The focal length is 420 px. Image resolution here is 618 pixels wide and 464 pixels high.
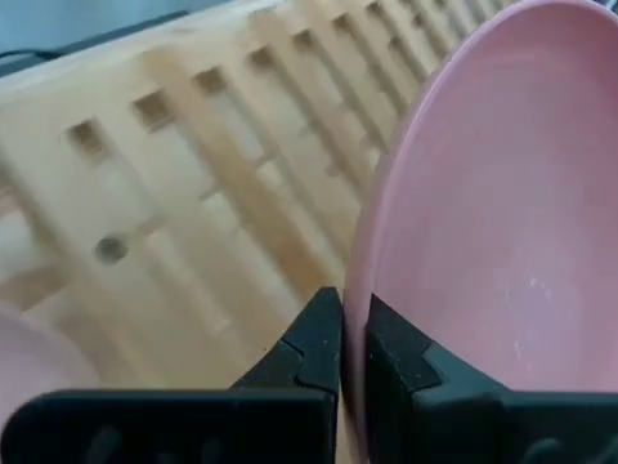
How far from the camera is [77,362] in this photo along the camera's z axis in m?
0.263

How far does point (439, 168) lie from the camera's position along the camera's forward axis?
12.8cm

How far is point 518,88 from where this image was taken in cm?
13.9

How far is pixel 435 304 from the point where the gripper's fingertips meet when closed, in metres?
0.041

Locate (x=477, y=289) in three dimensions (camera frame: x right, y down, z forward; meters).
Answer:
(0.060, 0.020, 0.148)

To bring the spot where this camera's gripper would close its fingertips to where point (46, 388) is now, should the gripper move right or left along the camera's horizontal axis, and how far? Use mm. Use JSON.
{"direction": "left", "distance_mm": 171}

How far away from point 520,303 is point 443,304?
0.043 metres

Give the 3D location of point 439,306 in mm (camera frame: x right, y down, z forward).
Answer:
(43, 25, 137)

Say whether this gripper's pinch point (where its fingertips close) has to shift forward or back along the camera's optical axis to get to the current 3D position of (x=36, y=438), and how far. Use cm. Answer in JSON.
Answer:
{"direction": "back", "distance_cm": 7.5}

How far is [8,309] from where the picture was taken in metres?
0.250

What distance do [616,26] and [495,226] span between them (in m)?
0.078

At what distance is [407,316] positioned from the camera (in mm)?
127

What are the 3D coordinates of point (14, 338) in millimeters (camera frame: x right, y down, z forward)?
(-178, 64, 250)

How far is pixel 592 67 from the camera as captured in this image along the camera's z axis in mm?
151

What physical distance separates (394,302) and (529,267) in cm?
7.2

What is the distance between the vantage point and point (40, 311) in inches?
10.16

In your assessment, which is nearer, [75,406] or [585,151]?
[75,406]

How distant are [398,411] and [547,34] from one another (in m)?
0.133

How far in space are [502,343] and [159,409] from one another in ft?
0.495

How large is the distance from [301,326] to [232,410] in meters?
0.047

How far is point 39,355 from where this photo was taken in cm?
25.4

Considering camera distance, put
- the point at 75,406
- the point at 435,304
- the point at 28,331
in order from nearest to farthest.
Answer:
1. the point at 75,406
2. the point at 435,304
3. the point at 28,331

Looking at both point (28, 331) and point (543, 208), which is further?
point (28, 331)

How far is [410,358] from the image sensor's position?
6.8cm

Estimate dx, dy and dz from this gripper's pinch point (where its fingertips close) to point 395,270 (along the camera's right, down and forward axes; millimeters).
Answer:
(15, -9, 13)

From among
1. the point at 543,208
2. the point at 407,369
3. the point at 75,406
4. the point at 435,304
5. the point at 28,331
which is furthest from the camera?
the point at 28,331

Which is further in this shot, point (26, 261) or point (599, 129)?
point (26, 261)
